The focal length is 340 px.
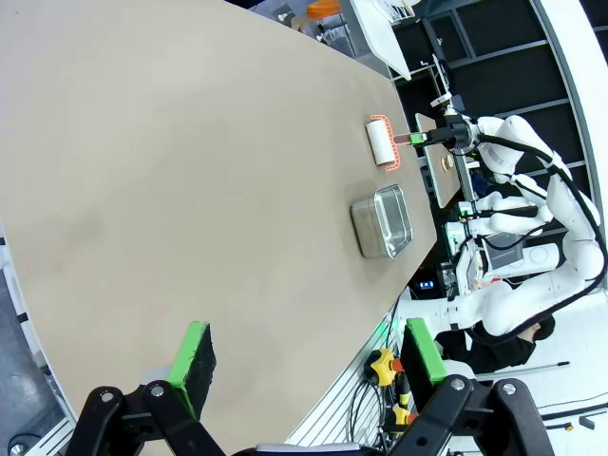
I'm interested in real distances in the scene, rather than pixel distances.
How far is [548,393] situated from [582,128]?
3.307 m

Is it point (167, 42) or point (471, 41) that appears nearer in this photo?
point (167, 42)

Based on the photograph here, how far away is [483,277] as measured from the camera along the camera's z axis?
279.4cm

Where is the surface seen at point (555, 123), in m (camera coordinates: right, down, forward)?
(3.354, -1.468, 3.548)

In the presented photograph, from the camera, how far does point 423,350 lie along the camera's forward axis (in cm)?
12.3

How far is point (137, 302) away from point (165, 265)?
0.150 ft

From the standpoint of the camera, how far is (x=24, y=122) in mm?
197

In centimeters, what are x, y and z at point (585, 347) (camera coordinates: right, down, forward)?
(328.2, 131.9, 287.3)

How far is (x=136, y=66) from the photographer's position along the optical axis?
0.966 ft

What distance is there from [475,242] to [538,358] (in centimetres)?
204.3

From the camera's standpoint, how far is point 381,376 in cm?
84.1

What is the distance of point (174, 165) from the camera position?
0.321m

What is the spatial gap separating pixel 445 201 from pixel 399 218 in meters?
1.446

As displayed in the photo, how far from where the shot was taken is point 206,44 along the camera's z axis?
0.386 m

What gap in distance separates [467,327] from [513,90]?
4.188 metres

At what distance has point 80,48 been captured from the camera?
0.240 meters

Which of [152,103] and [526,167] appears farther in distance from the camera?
[526,167]

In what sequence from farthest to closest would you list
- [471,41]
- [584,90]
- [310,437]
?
1. [471,41]
2. [584,90]
3. [310,437]

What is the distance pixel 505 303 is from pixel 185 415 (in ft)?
3.336

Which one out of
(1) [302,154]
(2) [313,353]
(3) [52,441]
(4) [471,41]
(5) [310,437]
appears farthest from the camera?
(4) [471,41]

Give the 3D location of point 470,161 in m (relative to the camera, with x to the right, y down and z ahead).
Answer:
(2.196, -0.936, 4.088)

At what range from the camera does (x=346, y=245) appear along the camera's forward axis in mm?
585

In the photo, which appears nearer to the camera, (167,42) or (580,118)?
(167,42)
